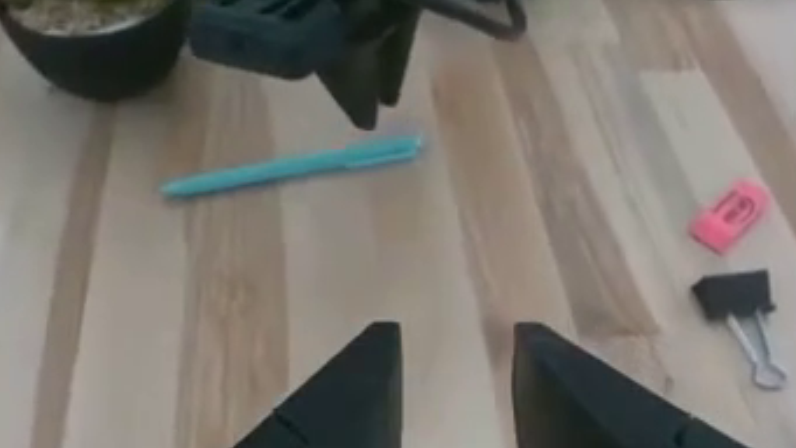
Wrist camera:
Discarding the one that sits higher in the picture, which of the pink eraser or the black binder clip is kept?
The black binder clip
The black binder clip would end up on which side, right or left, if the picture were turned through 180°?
Left
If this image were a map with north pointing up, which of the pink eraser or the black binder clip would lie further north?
The pink eraser
